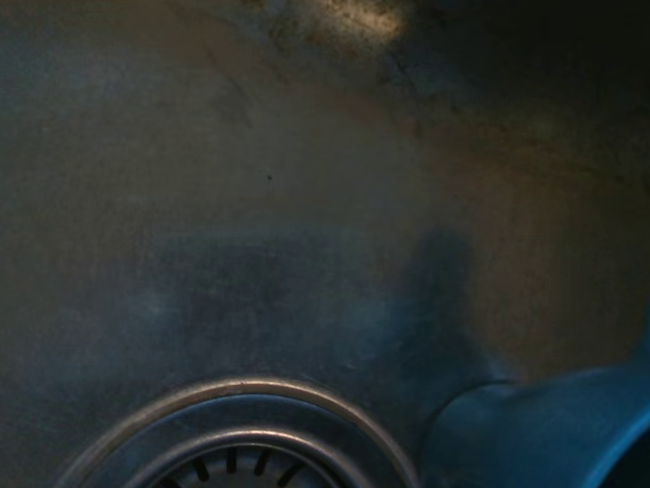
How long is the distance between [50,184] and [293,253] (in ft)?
0.22

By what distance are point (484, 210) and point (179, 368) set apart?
0.335ft

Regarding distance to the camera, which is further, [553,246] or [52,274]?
[553,246]

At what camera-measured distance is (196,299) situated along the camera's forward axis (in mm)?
170

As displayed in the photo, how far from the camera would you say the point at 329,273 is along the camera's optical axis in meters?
0.18

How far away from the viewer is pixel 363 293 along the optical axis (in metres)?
0.18

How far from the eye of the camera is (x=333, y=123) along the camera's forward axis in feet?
0.59

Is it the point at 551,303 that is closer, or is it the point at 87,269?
the point at 87,269

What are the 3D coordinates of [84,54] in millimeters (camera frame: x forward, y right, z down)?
(166, -64, -50)

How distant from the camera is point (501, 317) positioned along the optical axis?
191mm

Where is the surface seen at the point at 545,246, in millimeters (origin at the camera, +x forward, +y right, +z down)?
(195, 70, 1)

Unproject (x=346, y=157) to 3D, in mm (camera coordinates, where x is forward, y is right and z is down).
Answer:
(182, 6, -26)

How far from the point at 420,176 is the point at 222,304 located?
0.07m

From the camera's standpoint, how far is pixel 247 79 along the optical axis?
0.17 metres

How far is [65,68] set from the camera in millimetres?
165

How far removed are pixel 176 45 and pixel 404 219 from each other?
0.08 meters

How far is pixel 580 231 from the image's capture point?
7.80 inches

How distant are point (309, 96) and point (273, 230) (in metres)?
0.04

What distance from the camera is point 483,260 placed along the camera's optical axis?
0.19m

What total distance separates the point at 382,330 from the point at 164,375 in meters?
0.06
